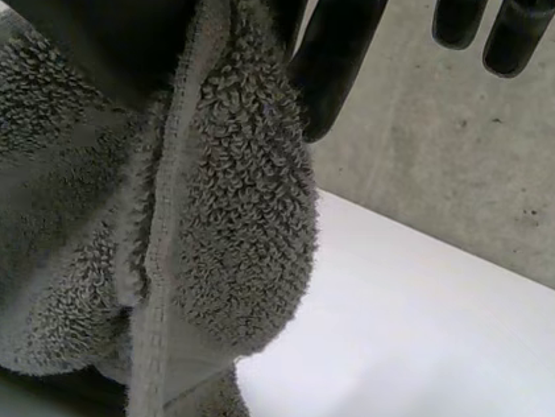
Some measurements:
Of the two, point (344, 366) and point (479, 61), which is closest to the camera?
Point (344, 366)
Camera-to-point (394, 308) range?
Roughly 511 mm
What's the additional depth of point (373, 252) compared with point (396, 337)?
Roughly 128 mm
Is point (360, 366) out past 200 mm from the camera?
Yes
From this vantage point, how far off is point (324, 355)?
Roughly 438 mm
